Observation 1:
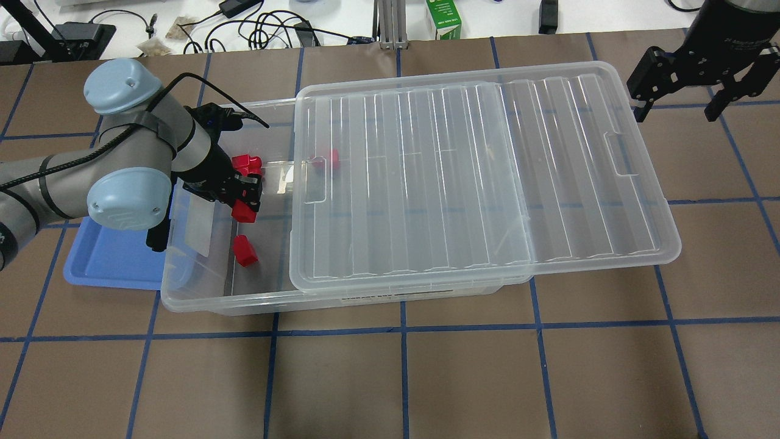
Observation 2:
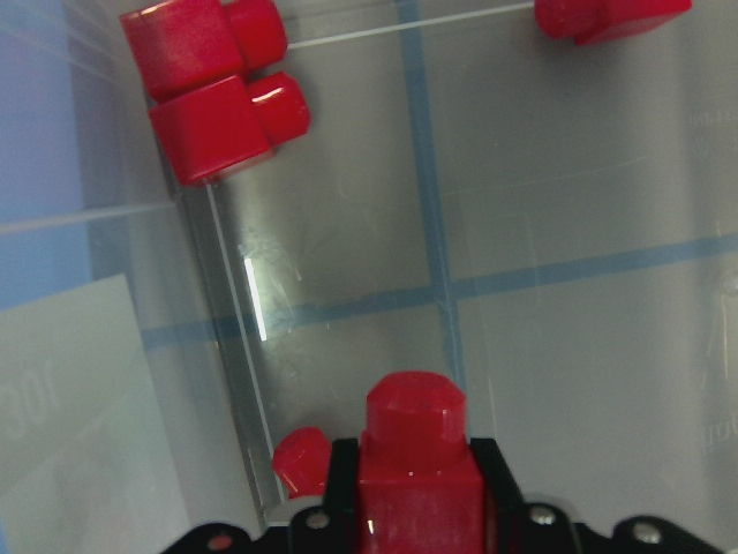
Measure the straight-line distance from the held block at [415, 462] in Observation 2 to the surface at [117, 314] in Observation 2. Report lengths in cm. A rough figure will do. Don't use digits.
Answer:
Eleven centimetres.
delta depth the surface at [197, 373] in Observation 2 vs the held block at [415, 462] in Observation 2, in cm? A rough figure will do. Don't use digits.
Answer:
Ten centimetres.
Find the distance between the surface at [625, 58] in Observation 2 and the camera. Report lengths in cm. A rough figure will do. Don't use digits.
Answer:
Twenty-five centimetres.
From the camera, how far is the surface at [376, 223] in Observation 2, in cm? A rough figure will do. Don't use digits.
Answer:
Twenty-five centimetres.
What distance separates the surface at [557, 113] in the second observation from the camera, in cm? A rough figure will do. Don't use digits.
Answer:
Twenty-five centimetres.
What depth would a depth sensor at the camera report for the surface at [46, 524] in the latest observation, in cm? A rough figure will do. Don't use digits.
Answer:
Twelve centimetres.
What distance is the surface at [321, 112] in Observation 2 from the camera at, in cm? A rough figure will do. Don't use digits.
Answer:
Twenty-four centimetres.
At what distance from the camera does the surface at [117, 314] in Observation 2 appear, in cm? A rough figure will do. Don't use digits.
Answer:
Seventeen centimetres.
